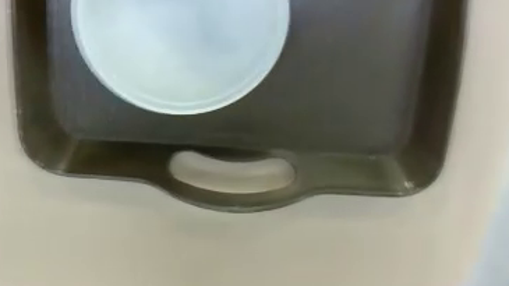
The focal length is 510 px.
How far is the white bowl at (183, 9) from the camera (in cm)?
27.4
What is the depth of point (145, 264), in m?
0.39
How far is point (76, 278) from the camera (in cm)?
40.4
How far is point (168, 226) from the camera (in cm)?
37.8
